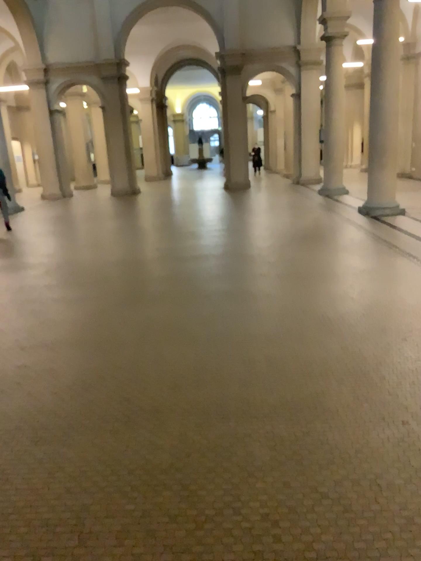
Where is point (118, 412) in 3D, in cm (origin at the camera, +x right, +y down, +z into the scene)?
(-55, 84, 286)

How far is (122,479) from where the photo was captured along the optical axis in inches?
88.6

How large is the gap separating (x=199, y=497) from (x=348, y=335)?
210 cm

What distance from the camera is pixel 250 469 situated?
2277 millimetres

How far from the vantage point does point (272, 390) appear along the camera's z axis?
302 centimetres

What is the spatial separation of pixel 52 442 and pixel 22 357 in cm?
132

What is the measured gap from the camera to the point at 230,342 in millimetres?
3797

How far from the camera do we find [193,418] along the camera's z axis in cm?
275

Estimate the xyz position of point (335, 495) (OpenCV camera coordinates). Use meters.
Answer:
(0.56, 0.98, 2.08)

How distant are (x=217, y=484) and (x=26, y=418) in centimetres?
133

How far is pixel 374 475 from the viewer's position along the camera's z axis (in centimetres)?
220

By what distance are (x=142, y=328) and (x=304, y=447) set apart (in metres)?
2.08

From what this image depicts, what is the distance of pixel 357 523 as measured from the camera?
193 centimetres

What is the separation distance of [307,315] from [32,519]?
284cm

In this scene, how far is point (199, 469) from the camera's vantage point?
7.53 ft

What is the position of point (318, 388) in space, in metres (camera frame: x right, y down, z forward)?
(0.69, 0.73, 3.01)

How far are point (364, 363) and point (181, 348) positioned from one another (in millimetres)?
1367

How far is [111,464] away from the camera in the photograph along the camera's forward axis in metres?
2.37
